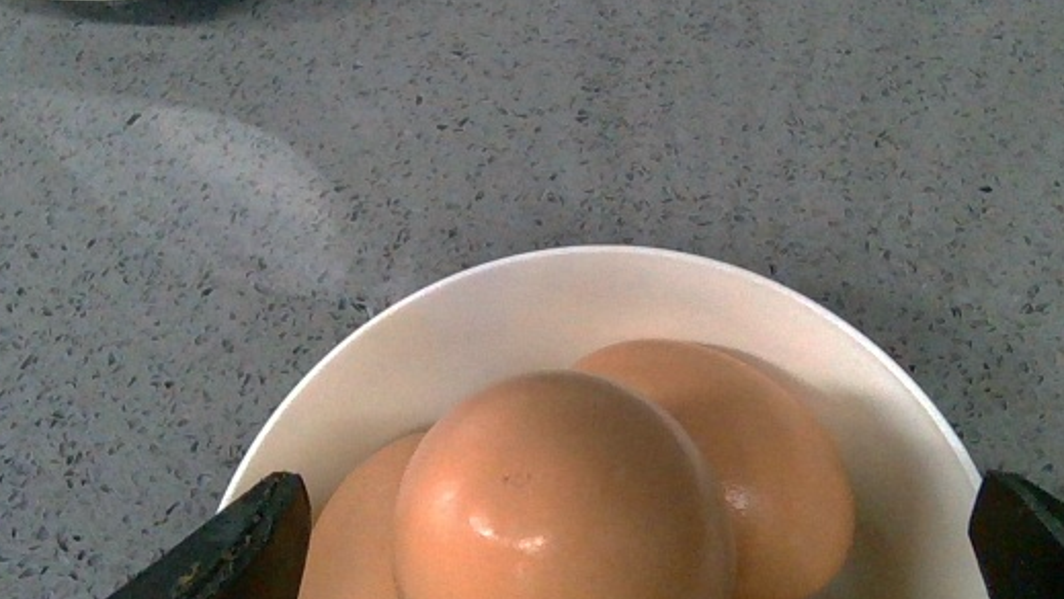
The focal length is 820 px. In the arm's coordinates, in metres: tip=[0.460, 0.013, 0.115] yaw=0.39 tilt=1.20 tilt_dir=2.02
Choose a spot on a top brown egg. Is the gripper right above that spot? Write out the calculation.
Top brown egg: at (560, 573)
Going straight down, the gripper lands at: (627, 496)
Offset right in the image ≈ -0.006 m
Offset up in the image ≈ -0.013 m
Image right, in the arm's axes = (cos(yaw), sin(yaw)) = (cos(0.39), sin(0.39)) = (0.925, 0.380)
Image up, in the arm's axes = (-sin(yaw), cos(yaw)) = (-0.380, 0.925)
Move = offset right × image right + offset up × image up = -0.006 × (0.925, 0.380) + (-0.013) × (-0.380, 0.925) = (-0.001, -0.014) m
Goal = tip + move = (0.460, 0.013) + (-0.001, -0.014) = (0.459, -0.001) m
Distance to move = √((-0.001)² + (-0.014)²) = 0.014 m
Lined up (within 0.02 m)? 0.014 < 0.02, so yes
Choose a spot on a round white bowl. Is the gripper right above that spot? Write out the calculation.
Round white bowl: at (460, 341)
Going straight down, the gripper lands at: (627, 496)
Offset right in the image ≈ -0.030 m
Offset up in the image ≈ 0.043 m
Image right, in the arm's axes = (cos(yaw), sin(yaw)) = (cos(0.39), sin(0.39)) = (0.925, 0.380)
Image up, in the arm's axes = (-sin(yaw), cos(yaw)) = (-0.380, 0.925)
Move = offset right × image right + offset up × image up = -0.030 × (0.925, 0.380) + 0.043 × (-0.380, 0.925) = (-0.044, 0.028) m
Goal = tip + move = (0.460, 0.013) + (-0.044, 0.028) = (0.416, 0.041) m
Distance to move = √((-0.044)² + 0.028²) = 0.052 m
Lined up (within 0.02 m)? 0.052 ≥ 0.02, so no
